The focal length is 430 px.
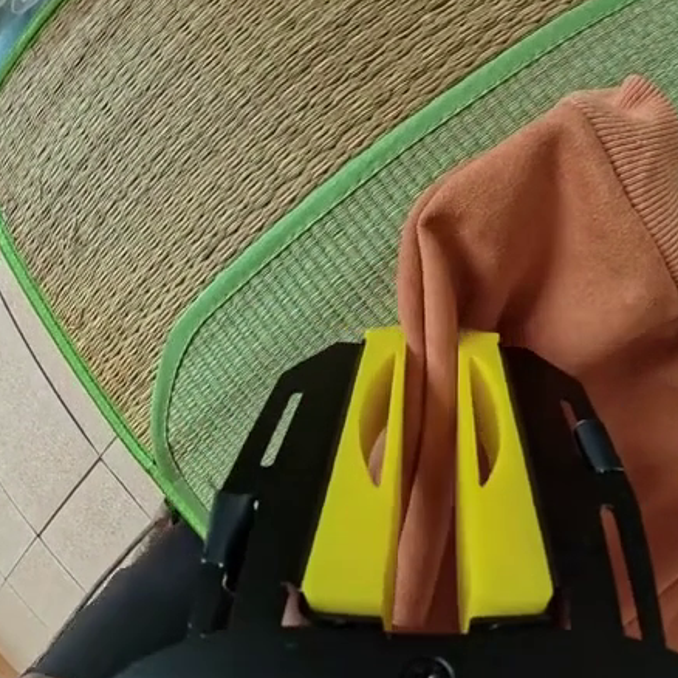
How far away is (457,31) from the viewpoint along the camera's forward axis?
0.182m

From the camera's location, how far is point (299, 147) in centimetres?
21.4

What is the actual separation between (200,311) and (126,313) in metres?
0.056

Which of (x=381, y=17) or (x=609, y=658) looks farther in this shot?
(x=381, y=17)

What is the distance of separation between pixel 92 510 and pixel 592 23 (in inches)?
54.49

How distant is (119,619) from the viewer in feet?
0.982

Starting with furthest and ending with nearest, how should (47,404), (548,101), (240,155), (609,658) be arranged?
(47,404)
(240,155)
(548,101)
(609,658)

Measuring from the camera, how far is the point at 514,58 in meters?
0.177

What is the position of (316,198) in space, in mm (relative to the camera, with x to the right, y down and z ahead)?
(-13, -71, 216)

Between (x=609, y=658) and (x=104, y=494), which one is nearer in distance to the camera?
(x=609, y=658)

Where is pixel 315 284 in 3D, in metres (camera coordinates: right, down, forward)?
(-0.013, -0.028, 0.225)

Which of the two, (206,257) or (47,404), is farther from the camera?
(47,404)

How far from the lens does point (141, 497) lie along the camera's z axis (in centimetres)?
101.9

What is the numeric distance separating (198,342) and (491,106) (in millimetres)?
202

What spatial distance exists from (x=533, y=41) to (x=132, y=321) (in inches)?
10.77

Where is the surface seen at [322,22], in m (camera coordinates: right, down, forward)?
(-0.016, -0.166, 0.197)

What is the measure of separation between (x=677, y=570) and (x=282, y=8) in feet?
1.265

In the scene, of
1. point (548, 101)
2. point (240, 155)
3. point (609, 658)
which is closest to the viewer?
point (609, 658)

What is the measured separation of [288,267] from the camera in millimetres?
227

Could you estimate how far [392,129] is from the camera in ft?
0.654

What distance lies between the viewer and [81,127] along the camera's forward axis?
24.4 centimetres

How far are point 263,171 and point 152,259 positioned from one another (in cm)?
8.5

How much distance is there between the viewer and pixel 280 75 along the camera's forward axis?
0.682ft
